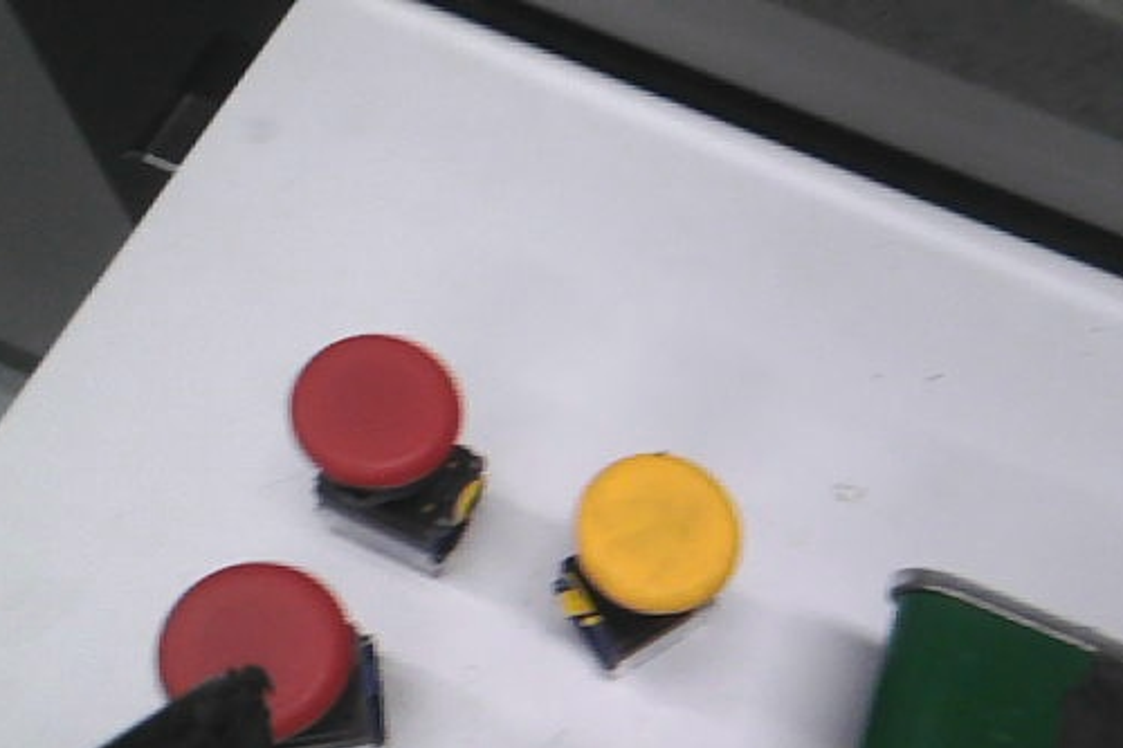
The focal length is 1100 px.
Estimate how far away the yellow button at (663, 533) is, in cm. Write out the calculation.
Physical size ~ 3.6 cm
Endpoints: (578, 533), (740, 533)
Apparent size = 740 - 578 = 162 px
Depth = focal length * physical size / apparent size = 1100 * 3.6 / 162 = 24.4 cm
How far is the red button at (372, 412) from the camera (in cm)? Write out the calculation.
Physical size ~ 3.7 cm
Endpoints: (293, 412), (461, 412)
Apparent size = 461 - 293 = 168 px
Depth = focal length * physical size / apparent size = 1100 * 3.7 / 168 = 24.2 cm
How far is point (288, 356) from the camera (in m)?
0.33
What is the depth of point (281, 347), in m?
0.33
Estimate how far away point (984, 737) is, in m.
0.24
